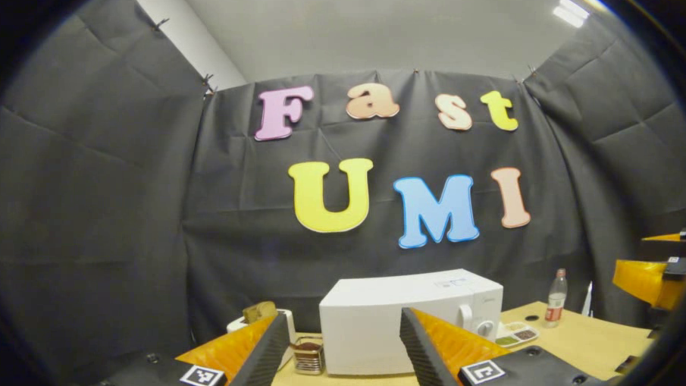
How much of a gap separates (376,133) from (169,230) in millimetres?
1037

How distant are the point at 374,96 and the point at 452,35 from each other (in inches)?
63.94

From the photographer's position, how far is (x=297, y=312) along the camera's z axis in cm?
85.1

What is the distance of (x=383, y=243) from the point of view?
97.1 centimetres

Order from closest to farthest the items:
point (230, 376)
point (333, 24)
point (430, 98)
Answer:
point (230, 376) → point (430, 98) → point (333, 24)

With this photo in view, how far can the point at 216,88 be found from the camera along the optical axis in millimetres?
1280

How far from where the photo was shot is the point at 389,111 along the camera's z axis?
3.749ft

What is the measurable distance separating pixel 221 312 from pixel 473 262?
1.13m

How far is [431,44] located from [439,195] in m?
2.03

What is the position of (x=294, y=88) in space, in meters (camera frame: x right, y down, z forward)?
(-0.269, -0.669, 1.224)

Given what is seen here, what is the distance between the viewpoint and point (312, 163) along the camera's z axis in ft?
3.42

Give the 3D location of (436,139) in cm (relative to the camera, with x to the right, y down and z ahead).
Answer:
(45.0, -30.0, 108.7)

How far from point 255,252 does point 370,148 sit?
2.349ft

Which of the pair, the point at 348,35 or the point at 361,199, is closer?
the point at 361,199

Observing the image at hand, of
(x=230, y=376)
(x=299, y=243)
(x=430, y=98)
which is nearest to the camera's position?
(x=230, y=376)

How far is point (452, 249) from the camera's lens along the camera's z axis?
0.95m

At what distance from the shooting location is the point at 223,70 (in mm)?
1983

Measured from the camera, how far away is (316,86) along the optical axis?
4.017ft

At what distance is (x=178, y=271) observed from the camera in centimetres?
79.1

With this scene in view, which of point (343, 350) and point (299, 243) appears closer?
point (343, 350)

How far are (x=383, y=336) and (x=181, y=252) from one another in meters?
0.88

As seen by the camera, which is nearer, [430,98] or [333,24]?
[430,98]

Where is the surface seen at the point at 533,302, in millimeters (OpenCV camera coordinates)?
(846, 532, 710)
